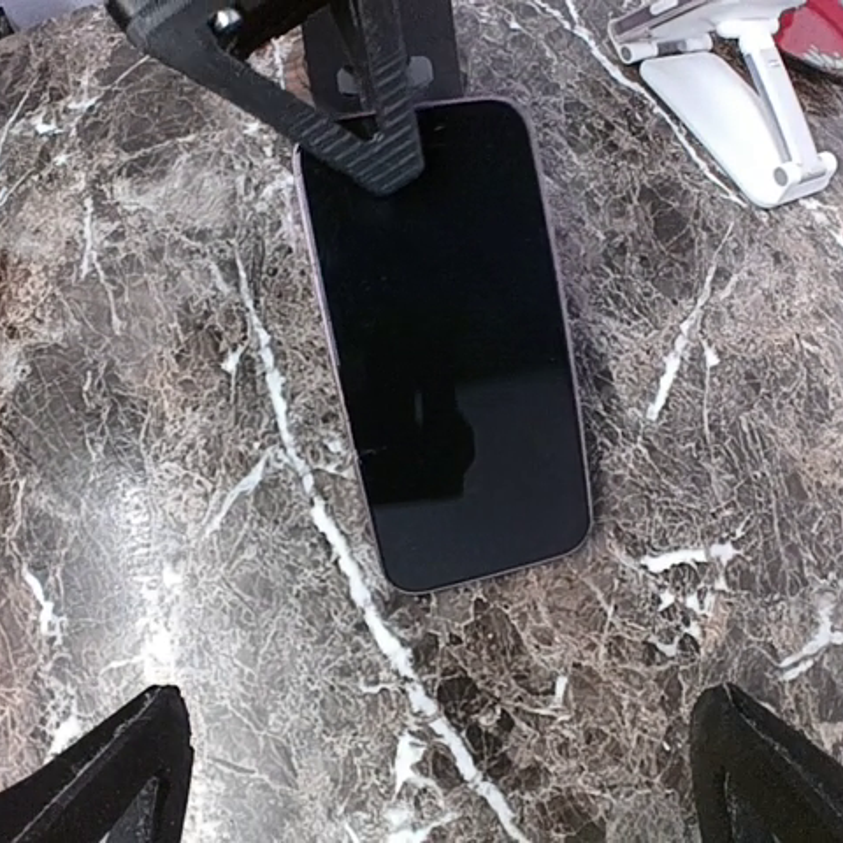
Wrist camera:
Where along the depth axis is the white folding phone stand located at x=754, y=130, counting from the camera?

Depth: 25.9 centimetres.

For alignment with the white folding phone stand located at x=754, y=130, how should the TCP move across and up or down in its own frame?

Go 16.3 centimetres right and 11.3 centimetres up.

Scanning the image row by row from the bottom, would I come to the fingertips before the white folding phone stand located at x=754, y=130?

Yes.

